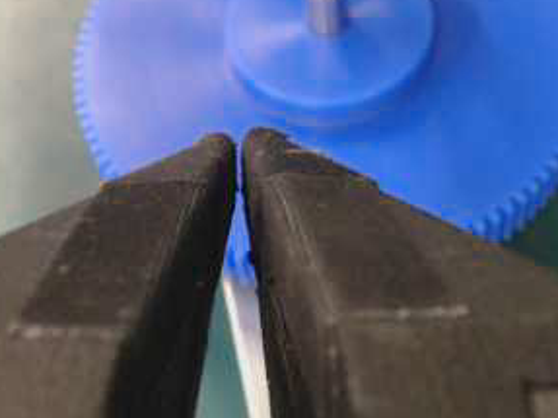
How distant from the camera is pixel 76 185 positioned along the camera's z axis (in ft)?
1.348

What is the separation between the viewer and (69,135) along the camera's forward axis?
16.59 inches

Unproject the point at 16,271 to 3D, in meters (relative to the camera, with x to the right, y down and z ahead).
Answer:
(-0.020, 0.005, 0.096)

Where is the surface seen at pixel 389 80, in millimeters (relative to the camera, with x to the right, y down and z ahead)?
(30, -35, 344)

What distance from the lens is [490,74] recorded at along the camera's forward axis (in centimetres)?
35.5

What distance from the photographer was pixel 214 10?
1.231 feet

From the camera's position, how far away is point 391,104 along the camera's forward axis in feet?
1.150

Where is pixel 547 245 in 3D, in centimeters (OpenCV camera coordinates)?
(8.1, 1.1, 38.3)

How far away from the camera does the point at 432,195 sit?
33.9 centimetres

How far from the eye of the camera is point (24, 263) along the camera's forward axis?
0.323 feet

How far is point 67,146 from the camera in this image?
41.9cm

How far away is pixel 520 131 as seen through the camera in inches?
13.59

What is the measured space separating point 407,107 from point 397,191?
1.03 inches

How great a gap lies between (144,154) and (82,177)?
6.6 cm
